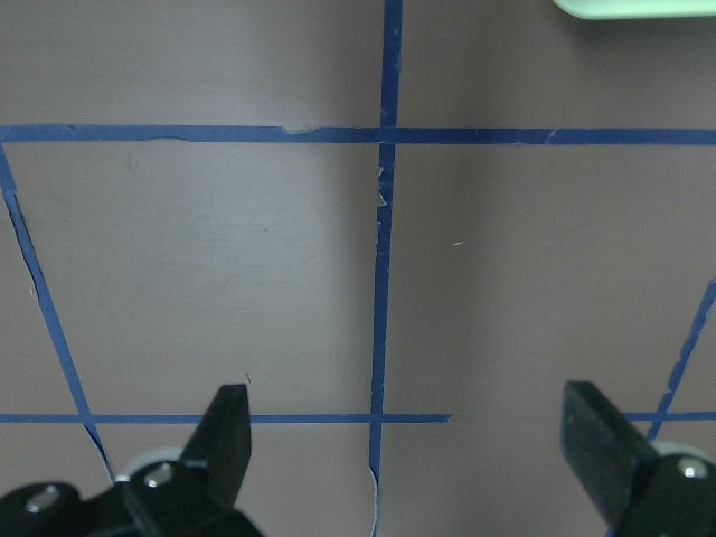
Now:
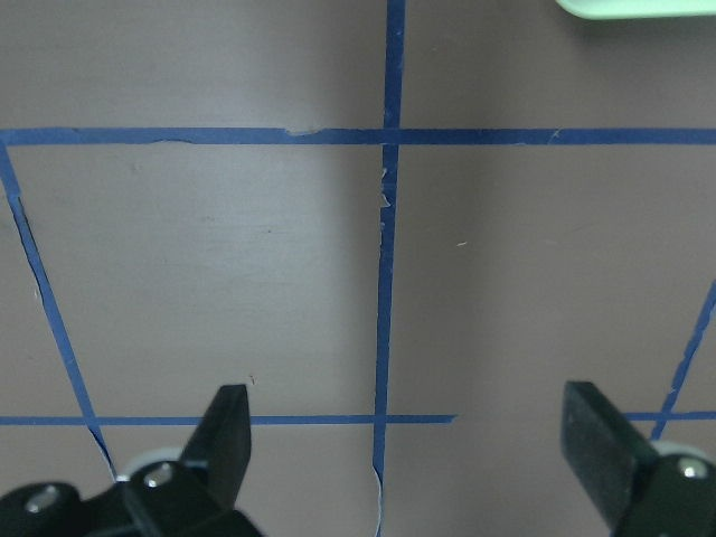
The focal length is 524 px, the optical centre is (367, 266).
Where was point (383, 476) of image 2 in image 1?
[379, 475]
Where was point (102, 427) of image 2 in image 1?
[98, 425]
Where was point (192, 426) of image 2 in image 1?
[191, 425]
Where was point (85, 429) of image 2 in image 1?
[81, 426]
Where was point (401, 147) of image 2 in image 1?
[398, 146]
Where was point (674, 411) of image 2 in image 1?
[669, 411]
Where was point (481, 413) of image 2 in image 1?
[477, 412]
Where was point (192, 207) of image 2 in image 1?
[189, 205]
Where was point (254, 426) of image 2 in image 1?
[253, 425]
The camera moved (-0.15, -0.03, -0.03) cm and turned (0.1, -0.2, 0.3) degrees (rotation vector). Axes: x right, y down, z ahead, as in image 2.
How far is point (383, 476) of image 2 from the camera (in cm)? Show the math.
In image 1: (379, 475)
Lens distortion: small
Without the rotation = (379, 475) rotated by (-0.1, 0.2, -0.3) degrees = (382, 476)
Parallax in x = 382 - 383 = -1 px, too small to triangulate
Depth ≈ 47.0 cm
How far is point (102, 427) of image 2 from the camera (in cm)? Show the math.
In image 1: (98, 425)
Lens distortion: small
Without the rotation = (98, 425) rotated by (-0.1, 0.2, -0.3) degrees = (101, 427)
Parallax in x = 101 - 102 = -1 px, too small to triangulate
Depth ≈ 43.3 cm
